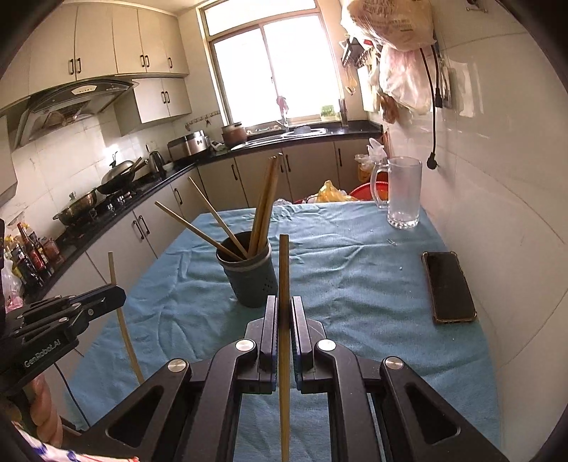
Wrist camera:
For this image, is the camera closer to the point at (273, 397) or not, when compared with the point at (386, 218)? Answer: yes
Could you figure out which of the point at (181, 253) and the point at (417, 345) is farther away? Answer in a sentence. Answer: It would be the point at (181, 253).
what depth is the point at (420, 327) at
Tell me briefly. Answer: Approximately 24.7 centimeters.
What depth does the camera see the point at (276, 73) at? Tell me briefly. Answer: About 156.9 centimeters from the camera.
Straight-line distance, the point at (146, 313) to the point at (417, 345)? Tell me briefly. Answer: Approximately 47.8 centimeters.
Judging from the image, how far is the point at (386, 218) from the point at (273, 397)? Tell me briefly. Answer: roughly 46.1 centimeters
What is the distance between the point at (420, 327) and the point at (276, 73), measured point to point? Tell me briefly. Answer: About 218.9 centimeters.
